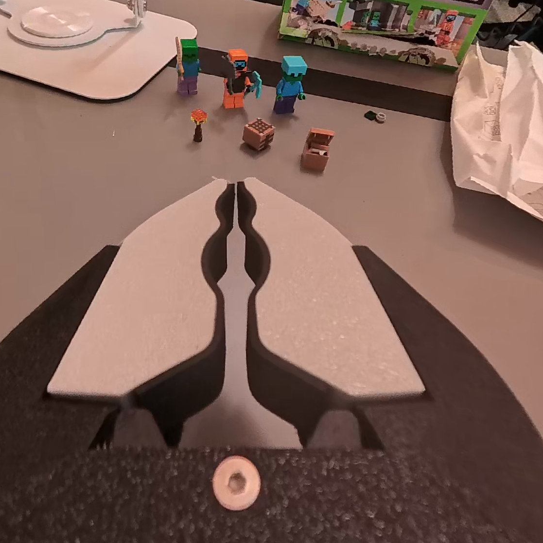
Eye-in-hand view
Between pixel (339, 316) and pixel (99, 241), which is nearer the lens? pixel (339, 316)
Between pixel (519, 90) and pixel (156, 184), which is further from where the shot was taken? pixel (519, 90)
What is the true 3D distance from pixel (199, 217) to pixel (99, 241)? 12.8 cm or so.
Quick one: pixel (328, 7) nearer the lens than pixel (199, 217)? No
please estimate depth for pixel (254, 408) About 17.9 cm.
